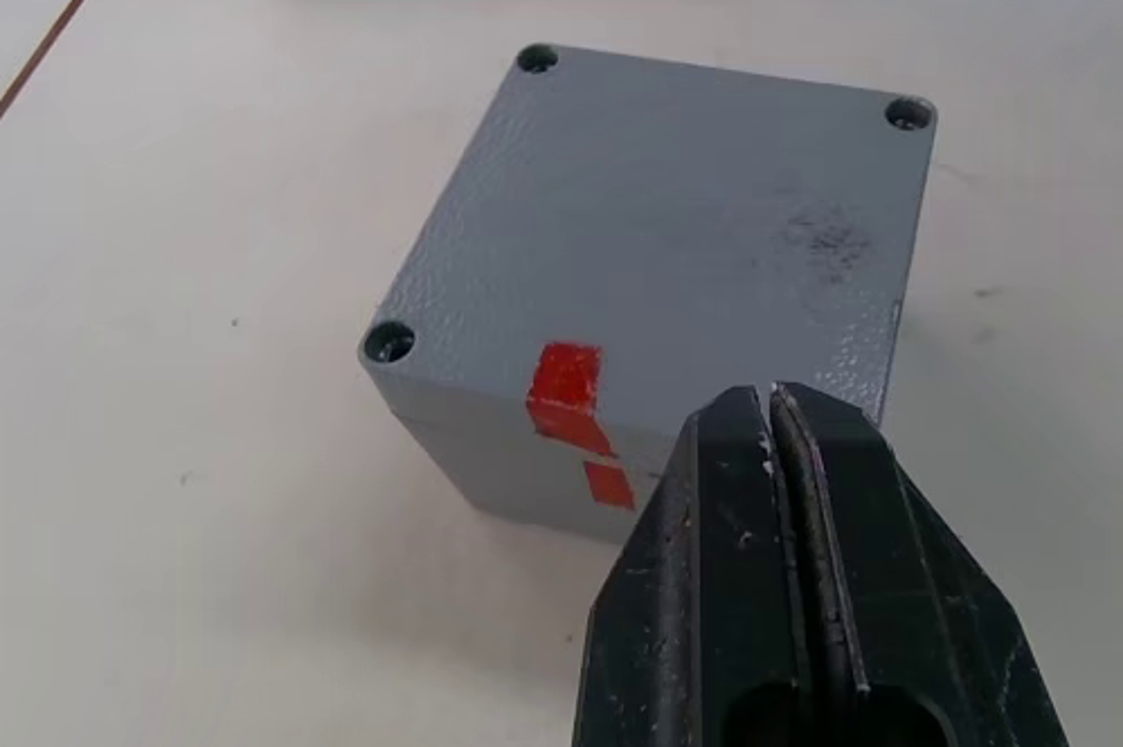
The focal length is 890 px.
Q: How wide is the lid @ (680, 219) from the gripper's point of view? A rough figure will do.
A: Around 3 in, I'd say.
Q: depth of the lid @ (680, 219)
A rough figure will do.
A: Roughly 6 in from the viewpoint.
